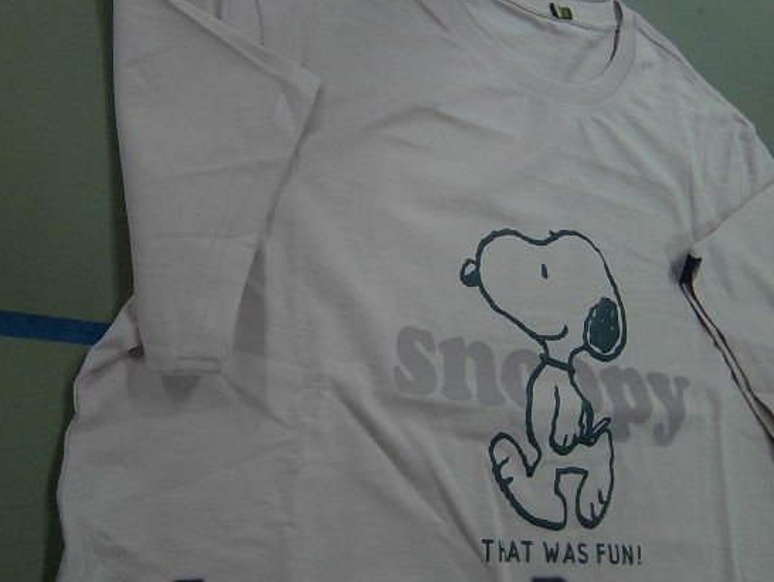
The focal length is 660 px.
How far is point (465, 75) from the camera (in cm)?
41.2
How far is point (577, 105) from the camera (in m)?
0.447
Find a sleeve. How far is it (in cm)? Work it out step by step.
Pixel: (211, 105)
Opposite edges: (121, 149), (299, 135)
Span in pixels = √((299 − 121)² + (149 − 135)²) = 179 px
Physical span ≈ 9.2 cm
Distance from the camera = focal length × physical span / span in pixels = 660 × 9.2 / 179 = 33.9 cm
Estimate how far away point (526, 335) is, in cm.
37.6
